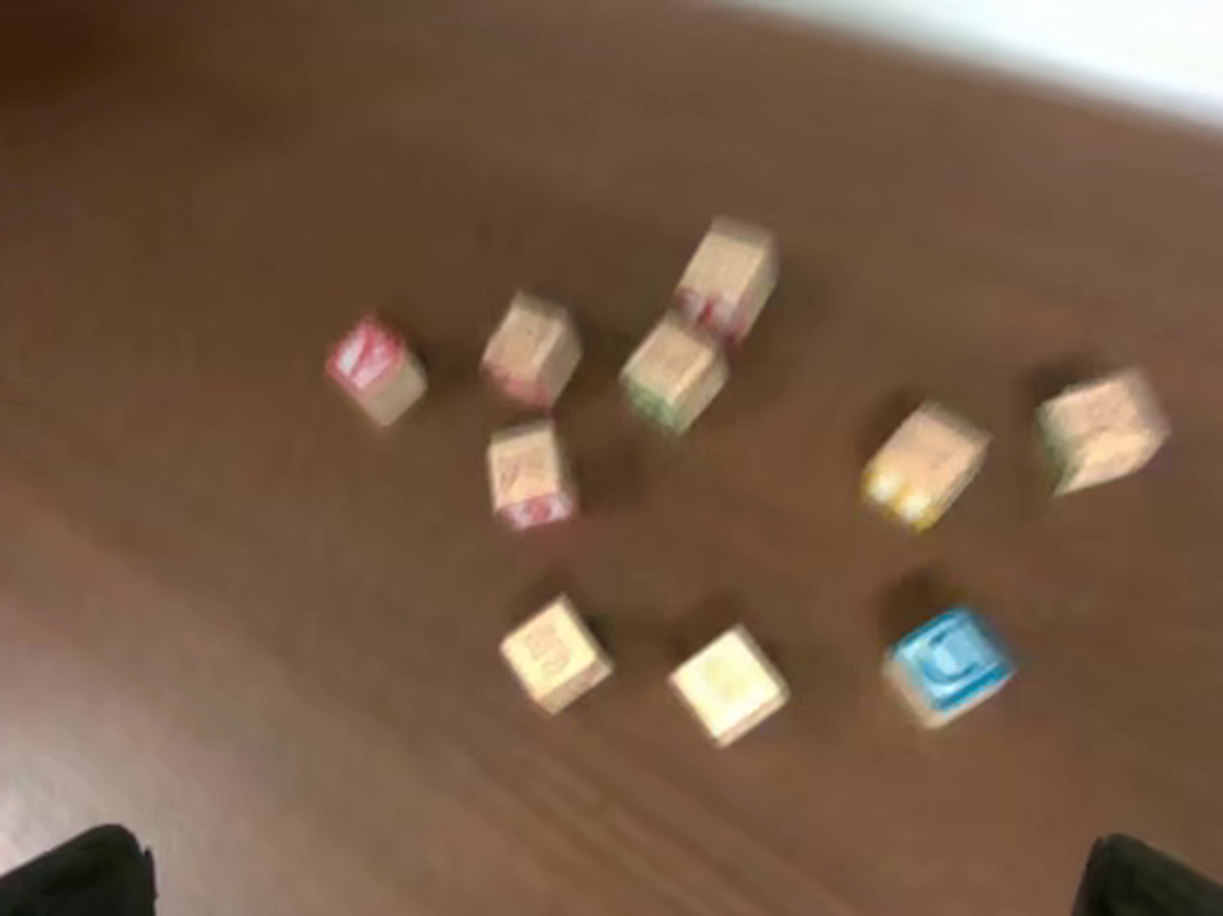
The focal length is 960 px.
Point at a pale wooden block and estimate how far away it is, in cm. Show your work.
Location: (553, 654)
Opposite edges: (522, 679), (588, 635)
Size in pixels = sqrt((588 - 522)^2 + (679 - 635)^2) = 79 px
Physical size ≈ 3.2 cm
Depth = focal length * physical size / size in pixels = 960 * 3.2 / 79 = 38.9 cm
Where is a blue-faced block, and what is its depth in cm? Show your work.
Location: (949, 666)
Opposite edges: (920, 630), (977, 705)
Size in pixels = sqrt((977 - 920)^2 + (705 - 630)^2) = 94 px
Physical size ≈ 3.3 cm
Depth = focal length * physical size / size in pixels = 960 * 3.3 / 94 = 33.7 cm
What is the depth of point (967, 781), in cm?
36.0
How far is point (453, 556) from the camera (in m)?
0.441
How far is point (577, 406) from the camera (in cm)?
45.7
